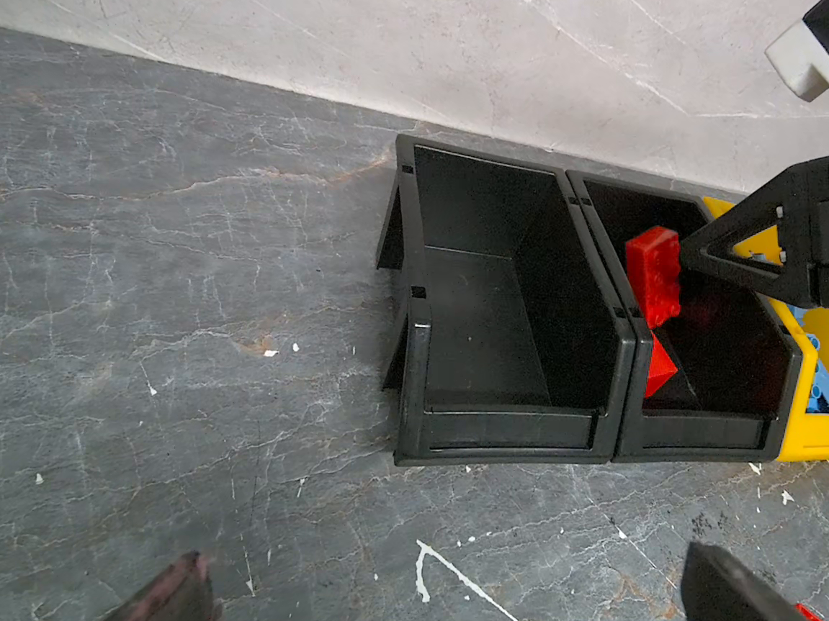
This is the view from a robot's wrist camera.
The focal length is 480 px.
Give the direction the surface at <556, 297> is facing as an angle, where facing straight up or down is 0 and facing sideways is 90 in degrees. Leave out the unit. 89
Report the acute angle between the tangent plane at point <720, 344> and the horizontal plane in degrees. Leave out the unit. 89
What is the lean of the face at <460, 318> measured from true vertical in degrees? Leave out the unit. 89
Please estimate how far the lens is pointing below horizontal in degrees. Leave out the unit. 48
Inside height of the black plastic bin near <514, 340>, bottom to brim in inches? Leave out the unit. 3.0
